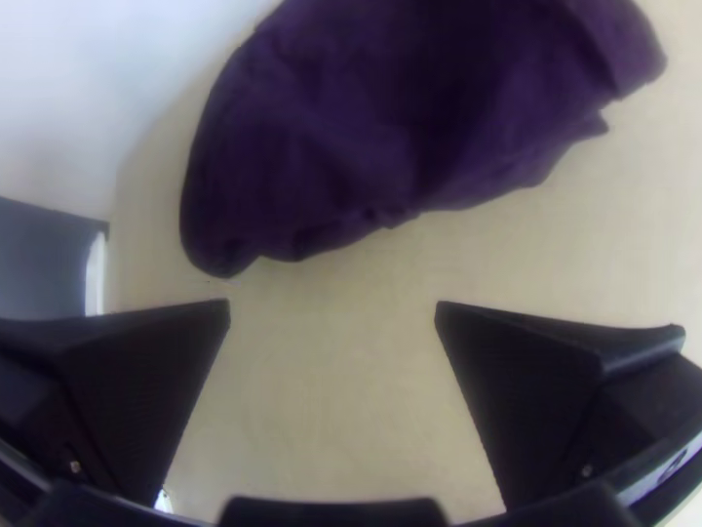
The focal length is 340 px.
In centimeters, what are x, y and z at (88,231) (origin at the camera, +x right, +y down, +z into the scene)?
(-127.5, -11.3, 125.9)

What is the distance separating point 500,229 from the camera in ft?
0.523

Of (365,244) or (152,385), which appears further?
(365,244)

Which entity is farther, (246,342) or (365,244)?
(246,342)

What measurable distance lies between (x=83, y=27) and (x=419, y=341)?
711 mm

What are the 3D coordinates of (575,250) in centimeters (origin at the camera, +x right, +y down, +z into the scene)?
(10.8, -0.3, 13.5)

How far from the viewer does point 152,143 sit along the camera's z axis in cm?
52.1

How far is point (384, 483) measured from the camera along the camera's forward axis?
0.182 m

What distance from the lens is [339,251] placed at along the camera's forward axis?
8.72 inches

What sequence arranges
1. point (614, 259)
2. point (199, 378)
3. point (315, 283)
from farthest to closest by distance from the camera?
point (315, 283) > point (614, 259) > point (199, 378)

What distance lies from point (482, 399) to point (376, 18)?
0.601ft

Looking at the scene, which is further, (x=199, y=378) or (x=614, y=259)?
(x=614, y=259)

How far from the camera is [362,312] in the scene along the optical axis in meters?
0.207

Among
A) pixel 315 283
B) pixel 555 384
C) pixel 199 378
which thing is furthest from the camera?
pixel 315 283

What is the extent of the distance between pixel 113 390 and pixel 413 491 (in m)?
0.186

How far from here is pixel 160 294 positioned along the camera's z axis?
405 mm

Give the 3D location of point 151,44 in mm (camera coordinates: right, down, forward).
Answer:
(-373, -399, 442)

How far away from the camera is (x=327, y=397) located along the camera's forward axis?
0.217m

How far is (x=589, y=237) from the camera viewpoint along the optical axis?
131mm

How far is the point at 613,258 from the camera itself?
4.82 inches

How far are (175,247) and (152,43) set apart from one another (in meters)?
0.414

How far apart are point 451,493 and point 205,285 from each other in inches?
11.51

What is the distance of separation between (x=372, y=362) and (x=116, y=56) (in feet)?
2.286
